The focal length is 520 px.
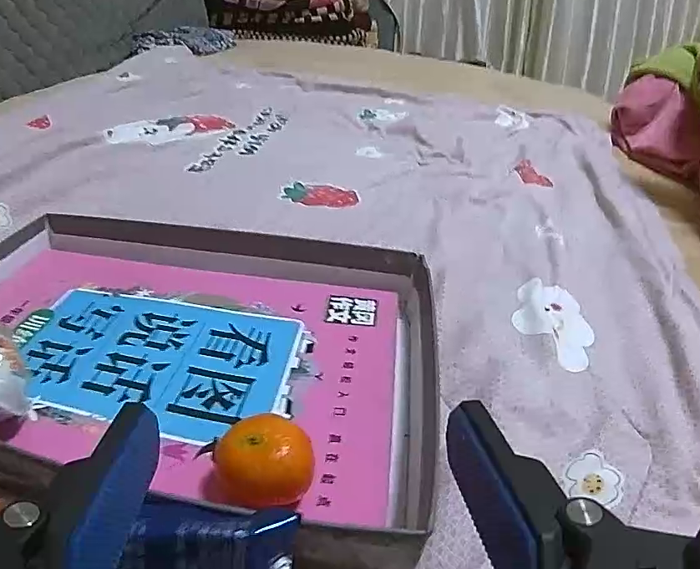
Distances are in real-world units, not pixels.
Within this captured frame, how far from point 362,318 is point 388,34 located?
2.440m

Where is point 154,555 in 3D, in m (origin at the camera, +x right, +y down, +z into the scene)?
(-0.059, 0.085, 0.135)

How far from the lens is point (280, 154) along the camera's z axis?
59.3 centimetres

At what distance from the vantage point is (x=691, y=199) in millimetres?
664

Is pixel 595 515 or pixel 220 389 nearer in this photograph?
pixel 595 515

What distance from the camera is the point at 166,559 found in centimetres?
13.5

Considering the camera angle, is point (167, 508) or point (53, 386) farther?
point (53, 386)

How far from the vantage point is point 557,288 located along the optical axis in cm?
39.2

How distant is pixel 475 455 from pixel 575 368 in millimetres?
247

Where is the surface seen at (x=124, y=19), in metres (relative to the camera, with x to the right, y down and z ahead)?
(-0.630, -0.757, 1.217)

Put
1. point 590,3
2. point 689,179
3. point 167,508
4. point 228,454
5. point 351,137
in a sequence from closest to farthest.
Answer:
point 167,508 → point 228,454 → point 351,137 → point 689,179 → point 590,3

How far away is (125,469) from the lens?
8.8 cm

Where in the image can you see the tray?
(417, 352)

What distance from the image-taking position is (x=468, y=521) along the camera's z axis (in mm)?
198

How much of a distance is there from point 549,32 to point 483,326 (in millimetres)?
2634

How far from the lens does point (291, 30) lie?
5.909ft

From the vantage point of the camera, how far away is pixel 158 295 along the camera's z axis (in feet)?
1.084

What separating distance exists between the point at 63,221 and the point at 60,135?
277mm
